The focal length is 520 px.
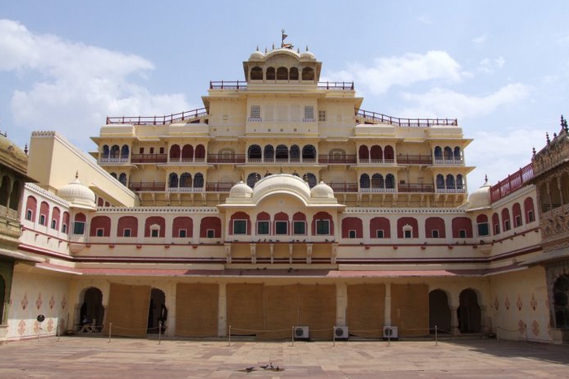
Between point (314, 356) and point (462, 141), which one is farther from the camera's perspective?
point (462, 141)

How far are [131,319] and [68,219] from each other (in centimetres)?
793

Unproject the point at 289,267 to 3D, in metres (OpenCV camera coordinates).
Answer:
(0.34, 5.01, 33.31)

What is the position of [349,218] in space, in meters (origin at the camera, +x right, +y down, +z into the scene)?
(4.43, 1.98, 35.11)

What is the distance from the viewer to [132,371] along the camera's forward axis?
16722 mm

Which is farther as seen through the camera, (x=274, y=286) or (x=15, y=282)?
(x=274, y=286)

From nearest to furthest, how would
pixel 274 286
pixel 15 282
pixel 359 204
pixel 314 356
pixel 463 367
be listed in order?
pixel 463 367
pixel 314 356
pixel 15 282
pixel 274 286
pixel 359 204

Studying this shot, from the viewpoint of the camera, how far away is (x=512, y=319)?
98.8ft

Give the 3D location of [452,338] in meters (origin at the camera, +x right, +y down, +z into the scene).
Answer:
(9.89, 8.81, 30.59)

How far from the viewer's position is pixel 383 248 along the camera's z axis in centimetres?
3450

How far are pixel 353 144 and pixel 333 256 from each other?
19.1 metres

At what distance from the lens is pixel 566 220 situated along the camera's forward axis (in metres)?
24.6

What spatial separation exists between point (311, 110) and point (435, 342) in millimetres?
27244

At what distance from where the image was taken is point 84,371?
16.5 m

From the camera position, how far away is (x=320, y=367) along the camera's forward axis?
18236 mm

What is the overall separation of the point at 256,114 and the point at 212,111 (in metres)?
4.58

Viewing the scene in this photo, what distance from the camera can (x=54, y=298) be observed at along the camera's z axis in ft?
101

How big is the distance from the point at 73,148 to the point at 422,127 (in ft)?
107

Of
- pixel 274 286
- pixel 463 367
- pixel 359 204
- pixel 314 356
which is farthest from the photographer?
pixel 359 204

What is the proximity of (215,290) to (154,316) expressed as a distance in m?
8.23

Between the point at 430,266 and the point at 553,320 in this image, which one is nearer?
the point at 553,320

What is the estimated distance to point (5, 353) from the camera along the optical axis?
21.3 metres

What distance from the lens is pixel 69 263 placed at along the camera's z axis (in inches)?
1294
